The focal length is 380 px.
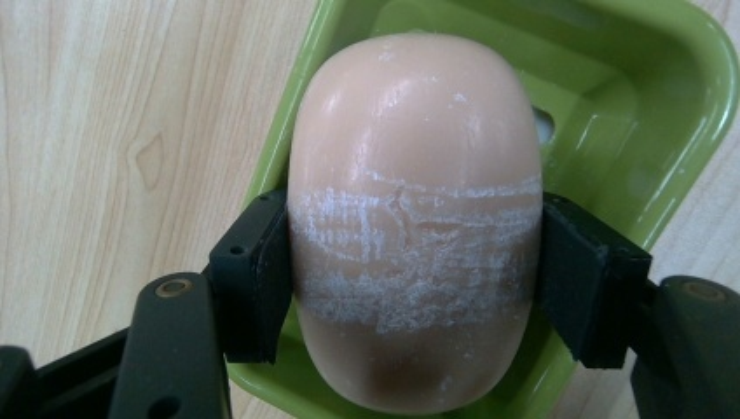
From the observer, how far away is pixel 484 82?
6.6 cm

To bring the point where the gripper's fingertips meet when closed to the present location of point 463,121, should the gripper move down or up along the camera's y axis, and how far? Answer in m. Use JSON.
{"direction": "up", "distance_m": 0.022}

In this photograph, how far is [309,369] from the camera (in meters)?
0.112

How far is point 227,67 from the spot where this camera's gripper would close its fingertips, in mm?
80

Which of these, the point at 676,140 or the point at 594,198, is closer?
the point at 676,140

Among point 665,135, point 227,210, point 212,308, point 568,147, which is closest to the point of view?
point 212,308

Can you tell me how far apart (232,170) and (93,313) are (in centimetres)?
8.8

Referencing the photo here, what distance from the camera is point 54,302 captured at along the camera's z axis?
0.155m

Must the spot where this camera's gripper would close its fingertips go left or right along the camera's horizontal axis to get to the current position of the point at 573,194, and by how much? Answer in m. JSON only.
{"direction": "right", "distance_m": 0.049}

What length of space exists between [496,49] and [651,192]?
0.051 metres

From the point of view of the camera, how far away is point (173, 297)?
0.063m

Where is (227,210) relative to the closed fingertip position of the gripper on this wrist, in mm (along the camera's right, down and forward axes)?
(-60, -7, 22)

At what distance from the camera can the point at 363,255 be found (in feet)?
0.222

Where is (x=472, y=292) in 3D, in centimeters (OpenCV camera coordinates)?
(1.9, 1.5, 7.0)

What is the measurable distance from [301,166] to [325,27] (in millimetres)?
35

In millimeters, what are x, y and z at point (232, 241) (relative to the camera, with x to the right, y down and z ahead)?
(-25, 6, 68)

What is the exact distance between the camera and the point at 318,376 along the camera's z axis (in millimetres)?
111

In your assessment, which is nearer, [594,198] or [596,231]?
[596,231]

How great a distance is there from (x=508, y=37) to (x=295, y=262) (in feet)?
0.267

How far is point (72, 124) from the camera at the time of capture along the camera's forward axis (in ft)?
0.460

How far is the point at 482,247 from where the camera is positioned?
0.068 metres

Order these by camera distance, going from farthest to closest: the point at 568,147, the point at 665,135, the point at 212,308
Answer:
the point at 568,147 → the point at 665,135 → the point at 212,308

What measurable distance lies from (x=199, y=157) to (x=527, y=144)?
11.0cm

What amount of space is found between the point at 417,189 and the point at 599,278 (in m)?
0.033

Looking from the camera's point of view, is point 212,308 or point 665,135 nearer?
point 212,308

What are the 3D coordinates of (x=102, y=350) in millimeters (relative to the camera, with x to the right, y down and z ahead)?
(-44, 23, 62)

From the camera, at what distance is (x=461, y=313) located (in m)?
0.071
